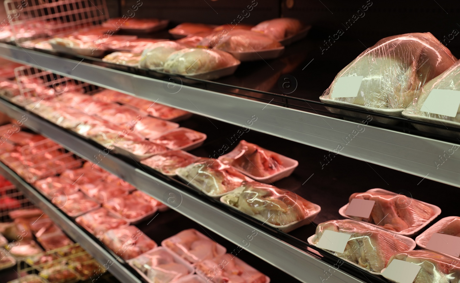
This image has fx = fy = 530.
> How far does the camera sit from the blank white price label at pixel (333, 241) in millimetres? Just the number.
1029
> If you measured the blank white price label at pixel (333, 241) with a tape, what would you get along its longest side in millimetres? Just the number.
57
